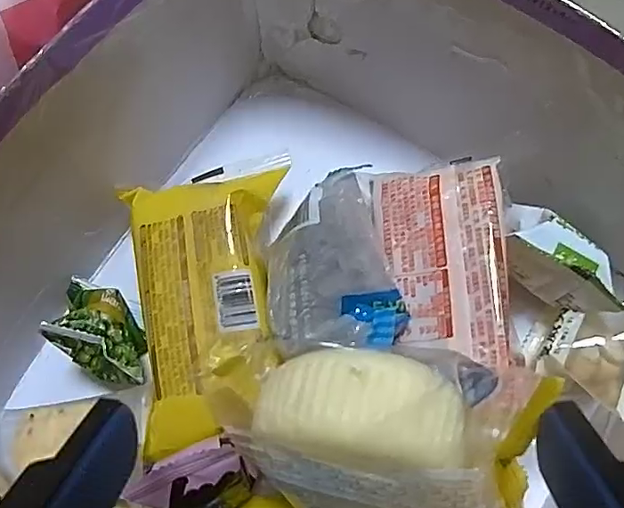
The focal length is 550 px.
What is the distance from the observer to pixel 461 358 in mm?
150

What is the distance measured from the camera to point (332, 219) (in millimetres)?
197

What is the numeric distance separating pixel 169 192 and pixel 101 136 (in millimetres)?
40

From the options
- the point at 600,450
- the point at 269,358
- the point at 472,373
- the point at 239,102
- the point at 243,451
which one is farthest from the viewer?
the point at 239,102

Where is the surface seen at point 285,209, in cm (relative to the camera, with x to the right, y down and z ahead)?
(-1.2, -2.0, 24.8)

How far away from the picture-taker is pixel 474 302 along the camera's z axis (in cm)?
19.1

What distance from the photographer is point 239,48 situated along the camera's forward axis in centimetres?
25.0

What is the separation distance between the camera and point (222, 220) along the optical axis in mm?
224

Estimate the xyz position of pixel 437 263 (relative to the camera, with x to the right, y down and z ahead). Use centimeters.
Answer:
(4.6, 0.3, 19.7)

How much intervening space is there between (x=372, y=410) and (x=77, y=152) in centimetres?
14.8

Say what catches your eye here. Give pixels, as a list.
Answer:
- snacks (321, 343)

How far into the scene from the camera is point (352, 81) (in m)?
0.263

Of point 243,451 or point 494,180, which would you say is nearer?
point 243,451

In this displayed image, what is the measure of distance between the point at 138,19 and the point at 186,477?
16.1 centimetres

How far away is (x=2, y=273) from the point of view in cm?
19.6

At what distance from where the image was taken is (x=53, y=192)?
20.1 centimetres

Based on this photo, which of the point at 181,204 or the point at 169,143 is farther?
the point at 169,143

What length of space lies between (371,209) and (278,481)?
102 millimetres
